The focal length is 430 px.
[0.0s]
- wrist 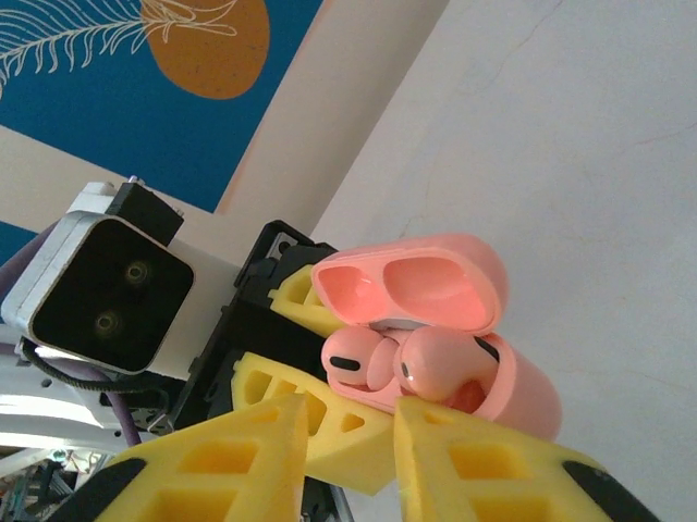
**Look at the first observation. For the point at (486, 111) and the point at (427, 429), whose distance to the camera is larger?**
The point at (486, 111)

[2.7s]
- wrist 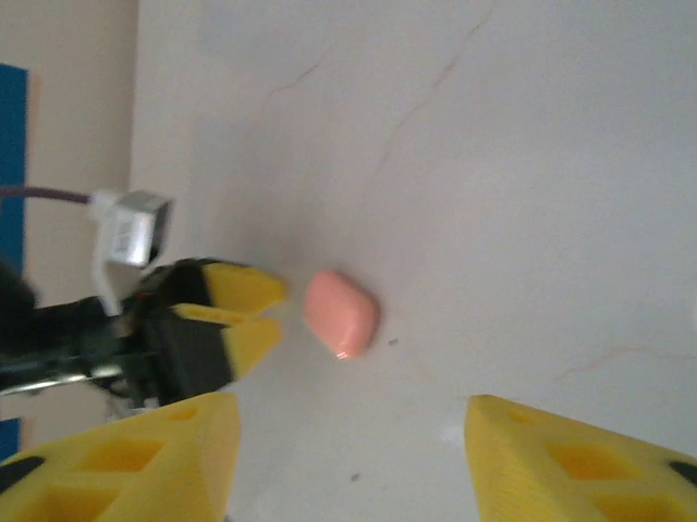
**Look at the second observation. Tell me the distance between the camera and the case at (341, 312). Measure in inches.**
10.6 inches

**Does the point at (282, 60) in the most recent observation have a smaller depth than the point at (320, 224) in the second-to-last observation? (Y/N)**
Y

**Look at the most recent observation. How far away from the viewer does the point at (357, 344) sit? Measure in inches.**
10.5 inches

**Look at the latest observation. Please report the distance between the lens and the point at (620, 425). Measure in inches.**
6.8 inches

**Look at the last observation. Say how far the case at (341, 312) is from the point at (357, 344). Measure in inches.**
0.9 inches

